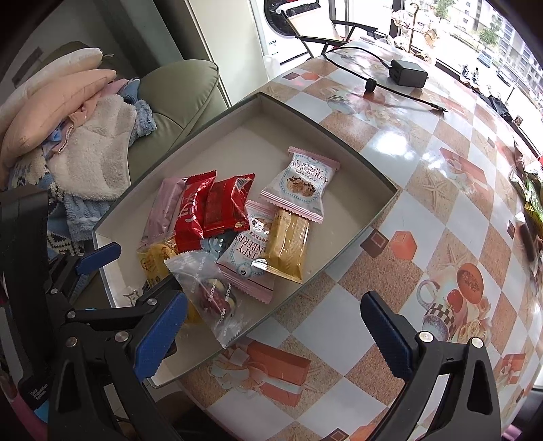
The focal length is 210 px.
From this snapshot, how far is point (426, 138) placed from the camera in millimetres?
212

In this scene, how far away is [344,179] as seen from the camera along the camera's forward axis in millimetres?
205

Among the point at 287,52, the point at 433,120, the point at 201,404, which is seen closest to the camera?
the point at 201,404

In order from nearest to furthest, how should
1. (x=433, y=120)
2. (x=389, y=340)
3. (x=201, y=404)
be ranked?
(x=389, y=340), (x=201, y=404), (x=433, y=120)

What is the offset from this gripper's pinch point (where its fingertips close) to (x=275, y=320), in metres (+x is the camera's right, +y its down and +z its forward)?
(0.000, 0.043, 0.047)

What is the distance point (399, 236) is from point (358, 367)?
13.2 centimetres

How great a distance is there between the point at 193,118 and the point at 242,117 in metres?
0.366

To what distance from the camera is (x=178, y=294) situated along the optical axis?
100 millimetres

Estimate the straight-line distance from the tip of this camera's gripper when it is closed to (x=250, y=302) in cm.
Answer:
6.1

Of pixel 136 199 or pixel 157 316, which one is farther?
pixel 136 199

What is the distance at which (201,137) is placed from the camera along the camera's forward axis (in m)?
0.229

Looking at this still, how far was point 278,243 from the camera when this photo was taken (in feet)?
0.522

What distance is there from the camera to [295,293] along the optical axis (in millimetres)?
157

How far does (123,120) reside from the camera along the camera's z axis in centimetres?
41.8

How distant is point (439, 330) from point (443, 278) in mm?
55

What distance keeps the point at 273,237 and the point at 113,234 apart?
231mm

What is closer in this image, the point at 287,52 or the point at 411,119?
the point at 411,119

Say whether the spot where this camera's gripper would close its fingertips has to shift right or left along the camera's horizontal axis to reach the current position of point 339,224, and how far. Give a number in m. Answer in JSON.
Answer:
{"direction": "right", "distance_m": 0.062}

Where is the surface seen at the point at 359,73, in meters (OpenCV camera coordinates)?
(0.155, -0.287, 0.273)

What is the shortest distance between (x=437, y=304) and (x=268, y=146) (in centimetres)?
25.7

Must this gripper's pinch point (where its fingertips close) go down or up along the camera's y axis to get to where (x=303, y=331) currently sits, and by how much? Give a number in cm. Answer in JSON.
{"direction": "down", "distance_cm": 5.2}

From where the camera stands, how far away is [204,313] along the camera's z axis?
14.4 cm

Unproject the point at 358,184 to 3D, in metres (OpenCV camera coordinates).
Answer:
(0.086, -0.049, 0.198)

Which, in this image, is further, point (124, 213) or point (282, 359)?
point (124, 213)

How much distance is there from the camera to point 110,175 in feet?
1.295

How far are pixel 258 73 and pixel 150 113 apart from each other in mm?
686

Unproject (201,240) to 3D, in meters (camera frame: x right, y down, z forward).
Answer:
(-0.063, 0.007, 0.176)
